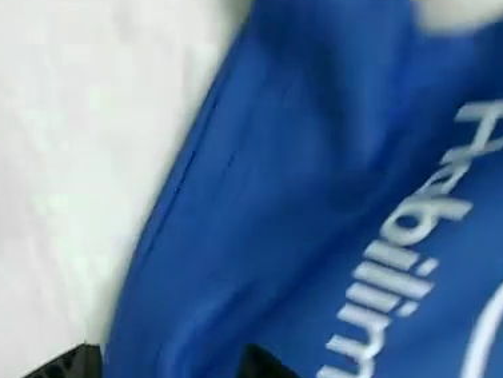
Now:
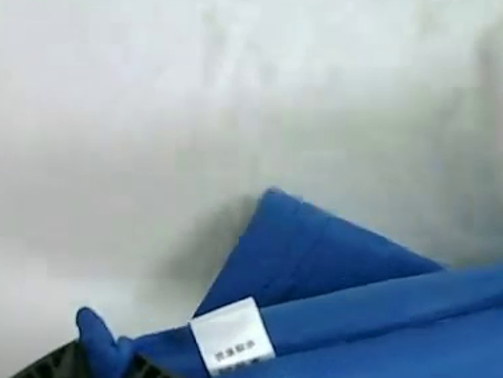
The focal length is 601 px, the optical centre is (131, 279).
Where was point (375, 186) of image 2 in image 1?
[158, 180]
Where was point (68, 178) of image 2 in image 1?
out of view
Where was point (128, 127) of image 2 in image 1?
out of view
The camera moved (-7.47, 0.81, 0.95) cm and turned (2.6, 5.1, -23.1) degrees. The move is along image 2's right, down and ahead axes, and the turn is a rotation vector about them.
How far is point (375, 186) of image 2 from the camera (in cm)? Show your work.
Match in image 1: (158, 180)
Lens distortion: small
Without the rotation = (158, 180) rotated by (-2.6, -5.1, 23.1) degrees = (137, 215)
Shift in x = 137 - 375 = -238 px
Pixels from centre = 137 - 131 = 6 px
Depth = (focal length * move right - pixels from centre * move ahead) / shift = (601 * (-7.47) - 6 * 0.95) / (-238) = (-4489.47 - 5.7) / (-238) = -4495.17 / (-238) = 18.9 cm
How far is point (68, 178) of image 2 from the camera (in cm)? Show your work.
Match in image 1: out of view, so can't triangulate
Depth ≈ 19.8 cm
